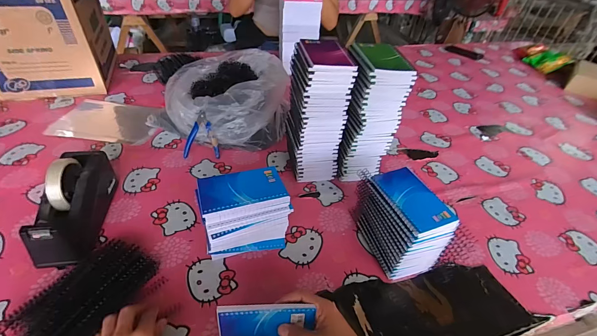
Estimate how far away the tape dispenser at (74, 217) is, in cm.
52.8
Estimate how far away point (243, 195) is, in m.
0.469
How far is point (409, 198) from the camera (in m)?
0.495
